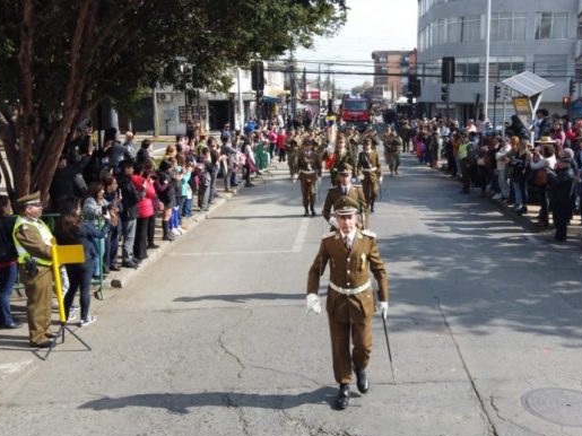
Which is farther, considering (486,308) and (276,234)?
(276,234)

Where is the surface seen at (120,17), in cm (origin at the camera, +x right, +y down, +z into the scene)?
(-240, -283, 944)

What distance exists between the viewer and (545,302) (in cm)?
831

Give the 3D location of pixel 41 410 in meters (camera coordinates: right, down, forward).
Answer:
(-2.16, 1.67, 5.83)

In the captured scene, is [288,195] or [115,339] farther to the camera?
[288,195]

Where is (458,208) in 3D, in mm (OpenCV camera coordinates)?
(4165, -239, 16203)

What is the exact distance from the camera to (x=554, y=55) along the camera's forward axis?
48416mm

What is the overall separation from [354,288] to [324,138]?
19.5m

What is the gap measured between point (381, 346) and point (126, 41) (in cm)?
637

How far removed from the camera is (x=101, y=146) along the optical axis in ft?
54.4

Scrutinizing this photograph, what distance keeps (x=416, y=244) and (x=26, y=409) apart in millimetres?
7623

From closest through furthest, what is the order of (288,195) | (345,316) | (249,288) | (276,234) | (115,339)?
(345,316)
(115,339)
(249,288)
(276,234)
(288,195)

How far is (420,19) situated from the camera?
68512 mm

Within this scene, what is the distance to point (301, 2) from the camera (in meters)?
10.9

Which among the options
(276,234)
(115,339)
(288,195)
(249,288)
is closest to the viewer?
(115,339)

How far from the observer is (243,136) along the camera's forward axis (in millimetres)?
22491

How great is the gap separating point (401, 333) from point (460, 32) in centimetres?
4987

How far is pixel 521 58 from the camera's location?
4916 centimetres

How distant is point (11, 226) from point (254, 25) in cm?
508

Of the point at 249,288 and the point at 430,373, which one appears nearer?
the point at 430,373

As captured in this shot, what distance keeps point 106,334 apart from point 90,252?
1.05 metres

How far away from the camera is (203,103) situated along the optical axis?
163 ft

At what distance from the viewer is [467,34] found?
5207cm
